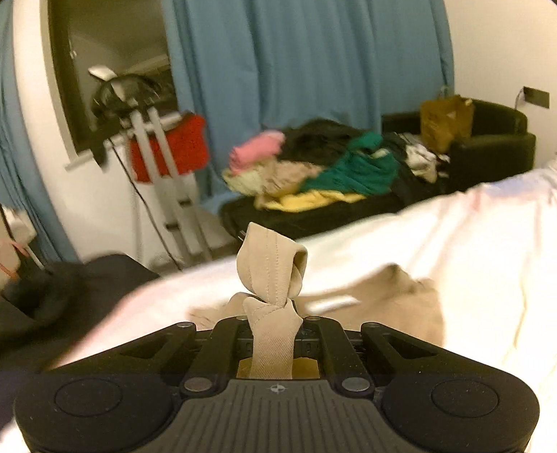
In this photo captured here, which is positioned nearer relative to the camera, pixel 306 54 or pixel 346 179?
pixel 346 179

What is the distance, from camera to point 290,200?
0.936 m

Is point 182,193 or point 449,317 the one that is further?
point 182,193

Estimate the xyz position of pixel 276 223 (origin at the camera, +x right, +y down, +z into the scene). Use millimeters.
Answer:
(-5, -9, 886)

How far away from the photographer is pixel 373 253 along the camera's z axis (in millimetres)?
366

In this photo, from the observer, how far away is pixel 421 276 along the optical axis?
302 mm

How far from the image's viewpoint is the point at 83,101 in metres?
1.166

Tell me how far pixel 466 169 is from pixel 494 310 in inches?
30.15

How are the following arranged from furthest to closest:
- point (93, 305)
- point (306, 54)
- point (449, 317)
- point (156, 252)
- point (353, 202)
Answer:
point (156, 252)
point (306, 54)
point (353, 202)
point (93, 305)
point (449, 317)

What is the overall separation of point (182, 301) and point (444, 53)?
1.933 metres

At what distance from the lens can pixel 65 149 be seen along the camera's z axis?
1155 millimetres

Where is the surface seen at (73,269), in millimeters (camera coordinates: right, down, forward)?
(-305, 59, 309)

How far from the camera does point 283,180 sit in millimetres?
963

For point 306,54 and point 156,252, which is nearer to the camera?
point 306,54

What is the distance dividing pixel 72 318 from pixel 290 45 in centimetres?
133.2

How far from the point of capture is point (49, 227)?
1.256m

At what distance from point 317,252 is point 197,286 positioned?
18.4cm

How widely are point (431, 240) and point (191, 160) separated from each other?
83.5cm

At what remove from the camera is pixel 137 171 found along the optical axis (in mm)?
826

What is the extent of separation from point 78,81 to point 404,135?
75.66 inches

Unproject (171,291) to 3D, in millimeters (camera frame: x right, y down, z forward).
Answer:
(-158, 94, 367)

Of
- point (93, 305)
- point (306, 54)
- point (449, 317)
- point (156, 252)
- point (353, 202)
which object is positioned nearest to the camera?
point (449, 317)

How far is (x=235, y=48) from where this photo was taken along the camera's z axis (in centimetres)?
102.8
